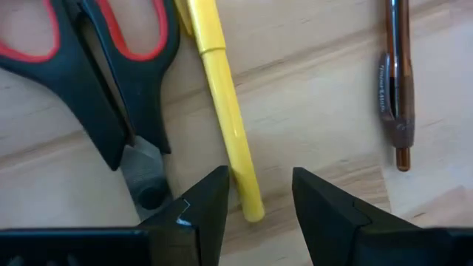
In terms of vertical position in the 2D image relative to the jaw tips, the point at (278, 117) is further up.
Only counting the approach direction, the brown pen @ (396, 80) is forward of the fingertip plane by 19 millimeters.
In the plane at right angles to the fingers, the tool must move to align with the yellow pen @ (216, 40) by 19 millimeters left and 58 millimeters up.
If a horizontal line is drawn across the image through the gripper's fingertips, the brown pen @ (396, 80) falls above it.
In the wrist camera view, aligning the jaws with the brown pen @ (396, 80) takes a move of 65 millimeters right and 41 millimeters up.
